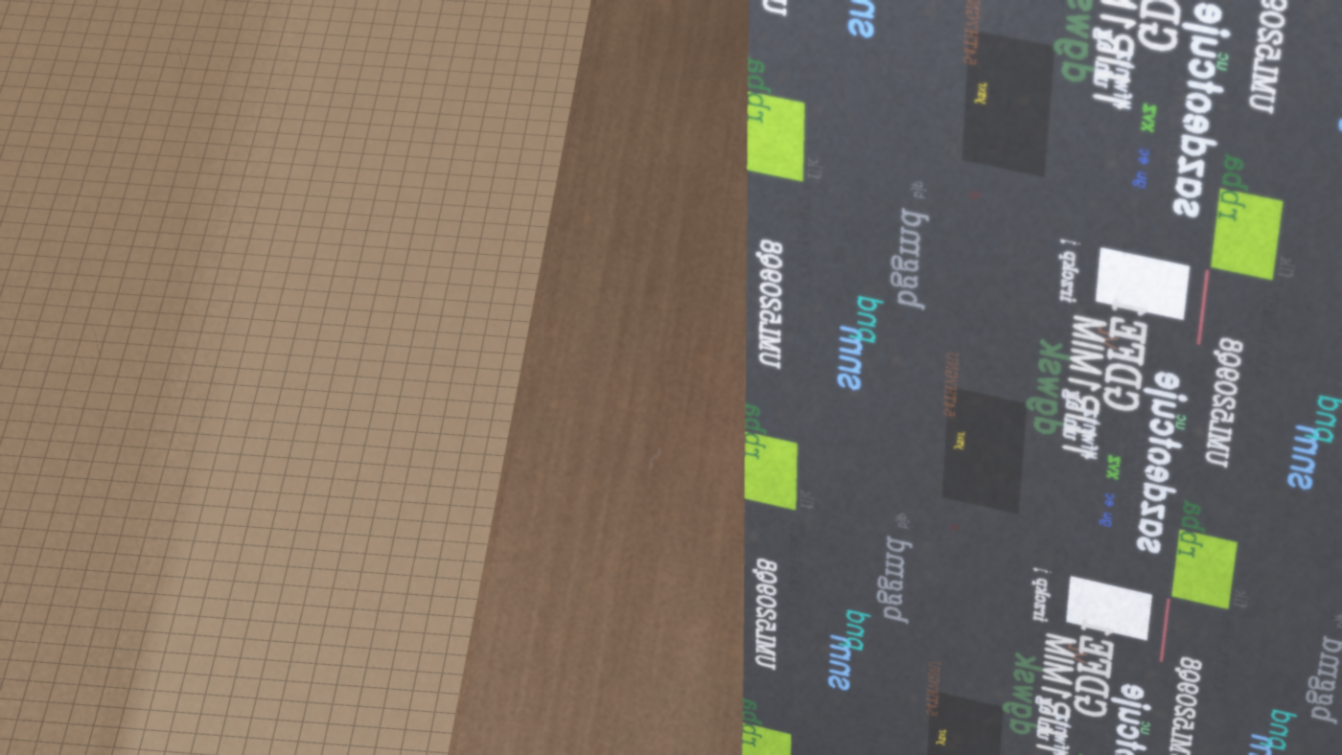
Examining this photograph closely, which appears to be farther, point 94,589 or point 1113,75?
point 94,589

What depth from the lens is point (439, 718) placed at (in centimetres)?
180.0

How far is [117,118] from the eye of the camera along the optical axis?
2.09 meters

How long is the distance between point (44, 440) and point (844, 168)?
1.28 m

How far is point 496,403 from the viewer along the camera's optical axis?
194.1cm

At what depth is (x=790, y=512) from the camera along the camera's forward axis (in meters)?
0.76

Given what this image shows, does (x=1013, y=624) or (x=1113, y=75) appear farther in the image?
(x=1013, y=624)

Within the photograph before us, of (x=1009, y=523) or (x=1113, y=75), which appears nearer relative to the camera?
(x=1113, y=75)

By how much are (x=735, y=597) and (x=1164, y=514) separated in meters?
0.19

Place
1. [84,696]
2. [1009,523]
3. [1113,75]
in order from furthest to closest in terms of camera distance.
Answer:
[84,696], [1009,523], [1113,75]

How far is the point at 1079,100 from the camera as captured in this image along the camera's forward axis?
0.67 m

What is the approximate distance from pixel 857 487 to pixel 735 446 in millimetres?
188

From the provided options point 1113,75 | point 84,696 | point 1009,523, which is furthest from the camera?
point 84,696

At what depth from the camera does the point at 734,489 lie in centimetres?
92.4

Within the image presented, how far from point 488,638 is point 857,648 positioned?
0.452ft

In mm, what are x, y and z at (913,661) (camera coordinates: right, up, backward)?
(47, -55, -775)

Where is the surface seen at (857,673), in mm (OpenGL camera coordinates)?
(36, -57, -782)

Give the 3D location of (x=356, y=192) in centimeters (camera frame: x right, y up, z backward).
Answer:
(-16.0, 9.4, -205.1)

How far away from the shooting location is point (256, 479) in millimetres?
1906

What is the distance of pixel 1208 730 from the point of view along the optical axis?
0.76 metres

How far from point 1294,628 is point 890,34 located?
145 mm

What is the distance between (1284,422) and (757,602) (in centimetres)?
12.3

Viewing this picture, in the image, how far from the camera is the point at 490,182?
6.743ft
